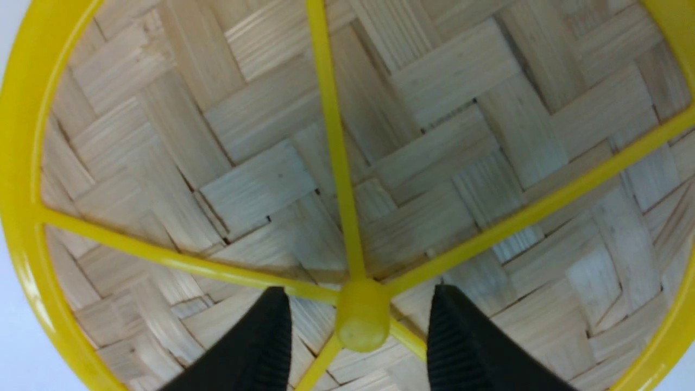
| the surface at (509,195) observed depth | 13 cm. |
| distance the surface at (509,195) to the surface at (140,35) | 10 cm. |
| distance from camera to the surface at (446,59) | 12 cm. |
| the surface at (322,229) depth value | 13 cm. |
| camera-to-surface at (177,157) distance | 13 cm. |
